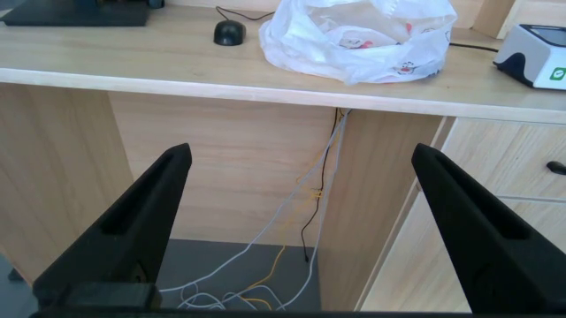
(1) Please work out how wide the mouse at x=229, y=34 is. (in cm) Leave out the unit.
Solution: 5.4
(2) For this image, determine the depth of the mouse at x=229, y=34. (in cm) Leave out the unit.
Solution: 49.6
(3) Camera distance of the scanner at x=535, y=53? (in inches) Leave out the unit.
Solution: 16.3
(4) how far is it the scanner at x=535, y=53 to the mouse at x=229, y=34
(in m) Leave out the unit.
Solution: 0.470
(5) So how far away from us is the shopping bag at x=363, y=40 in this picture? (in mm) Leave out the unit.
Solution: 503
